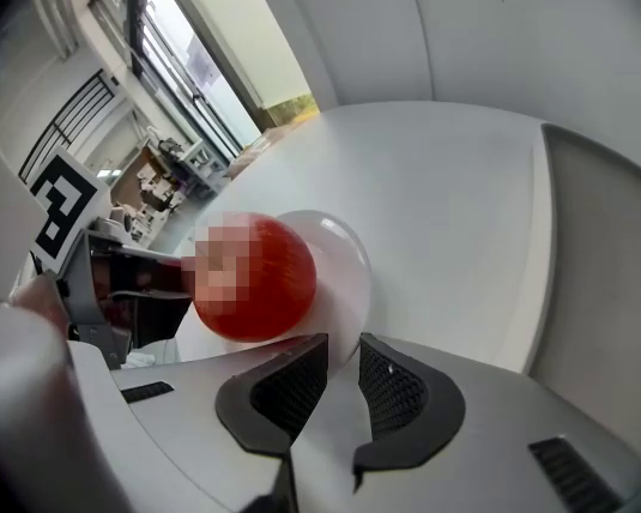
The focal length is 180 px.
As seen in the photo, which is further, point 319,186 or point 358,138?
point 358,138

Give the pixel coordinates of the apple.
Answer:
(256, 279)

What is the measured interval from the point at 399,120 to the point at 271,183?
0.849ft

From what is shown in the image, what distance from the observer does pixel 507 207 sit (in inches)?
4.28

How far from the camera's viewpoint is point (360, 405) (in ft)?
0.318

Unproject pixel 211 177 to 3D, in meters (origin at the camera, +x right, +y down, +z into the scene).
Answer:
(-1.722, -1.189, 2.483)

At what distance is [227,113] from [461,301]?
2.133 m

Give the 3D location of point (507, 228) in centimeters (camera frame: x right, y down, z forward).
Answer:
(15.2, -2.1, 10.2)

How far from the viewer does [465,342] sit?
0.285 feet

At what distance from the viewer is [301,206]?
23.0cm

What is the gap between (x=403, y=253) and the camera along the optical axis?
0.452ft

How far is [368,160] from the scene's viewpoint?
22.5 centimetres

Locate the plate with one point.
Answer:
(348, 259)

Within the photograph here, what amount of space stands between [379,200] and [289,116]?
132.2cm

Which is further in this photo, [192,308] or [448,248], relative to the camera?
[192,308]

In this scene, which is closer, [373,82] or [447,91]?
[447,91]

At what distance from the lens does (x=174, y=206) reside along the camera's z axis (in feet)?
9.036

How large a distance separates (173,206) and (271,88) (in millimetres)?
2947

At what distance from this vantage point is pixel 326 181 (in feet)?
0.778
